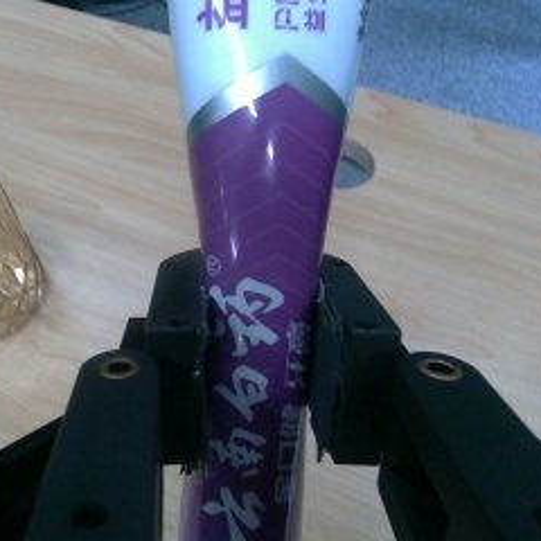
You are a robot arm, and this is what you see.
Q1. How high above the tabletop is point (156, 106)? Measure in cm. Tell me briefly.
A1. Its height is 0.0 centimetres.

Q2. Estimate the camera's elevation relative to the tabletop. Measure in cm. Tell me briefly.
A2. The camera is at 27.2 centimetres.

